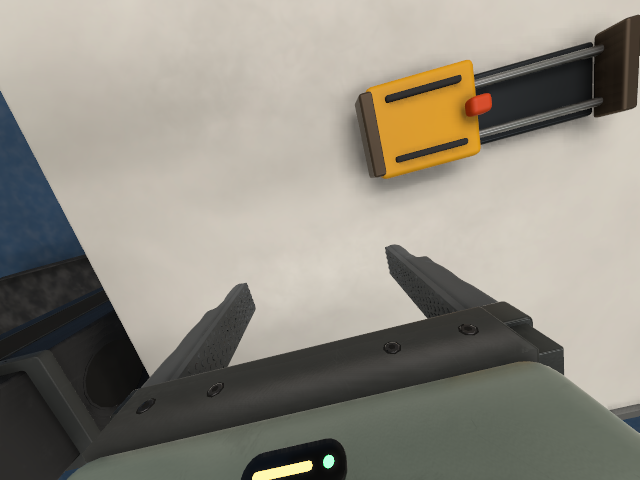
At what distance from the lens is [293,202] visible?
0.347 meters

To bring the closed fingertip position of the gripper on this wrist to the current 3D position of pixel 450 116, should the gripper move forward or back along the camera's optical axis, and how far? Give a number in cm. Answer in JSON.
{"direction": "forward", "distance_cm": 9.6}

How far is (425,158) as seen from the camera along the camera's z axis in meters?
0.290

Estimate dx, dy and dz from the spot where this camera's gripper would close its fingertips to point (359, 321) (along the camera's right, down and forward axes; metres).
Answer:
(0.068, 0.109, 0.212)

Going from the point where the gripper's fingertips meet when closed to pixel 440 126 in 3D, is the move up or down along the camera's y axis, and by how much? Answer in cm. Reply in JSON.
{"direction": "up", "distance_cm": 16.9}

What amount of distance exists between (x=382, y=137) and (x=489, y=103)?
0.390 ft

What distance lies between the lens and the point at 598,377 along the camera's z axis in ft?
1.413

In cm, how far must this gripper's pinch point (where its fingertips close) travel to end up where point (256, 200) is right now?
20.8

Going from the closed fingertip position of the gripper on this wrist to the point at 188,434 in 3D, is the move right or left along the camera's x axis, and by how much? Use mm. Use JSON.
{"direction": "left", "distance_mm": 30}

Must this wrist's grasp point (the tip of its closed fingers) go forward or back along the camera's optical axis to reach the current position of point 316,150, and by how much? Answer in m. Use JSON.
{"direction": "forward", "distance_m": 0.148}

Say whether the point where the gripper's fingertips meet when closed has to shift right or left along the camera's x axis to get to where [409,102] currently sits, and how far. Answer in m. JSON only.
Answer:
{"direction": "right", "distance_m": 0.108}

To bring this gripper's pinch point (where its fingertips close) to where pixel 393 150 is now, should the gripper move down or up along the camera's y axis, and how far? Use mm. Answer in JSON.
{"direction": "up", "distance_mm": 142}

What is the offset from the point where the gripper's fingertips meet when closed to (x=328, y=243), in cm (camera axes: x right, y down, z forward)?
(1.4, -2.5, 17.9)

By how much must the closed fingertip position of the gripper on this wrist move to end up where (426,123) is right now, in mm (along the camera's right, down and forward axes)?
(130, -172, 97)

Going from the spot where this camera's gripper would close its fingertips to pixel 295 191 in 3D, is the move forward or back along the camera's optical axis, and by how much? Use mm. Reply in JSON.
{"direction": "forward", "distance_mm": 160}

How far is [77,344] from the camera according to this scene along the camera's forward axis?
372mm

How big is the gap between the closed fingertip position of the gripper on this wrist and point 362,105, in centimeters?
21.8

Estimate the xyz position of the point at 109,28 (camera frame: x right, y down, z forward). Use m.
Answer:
(-0.267, -0.268, 0.293)

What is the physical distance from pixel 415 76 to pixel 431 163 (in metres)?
0.101

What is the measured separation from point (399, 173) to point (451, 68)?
0.128m
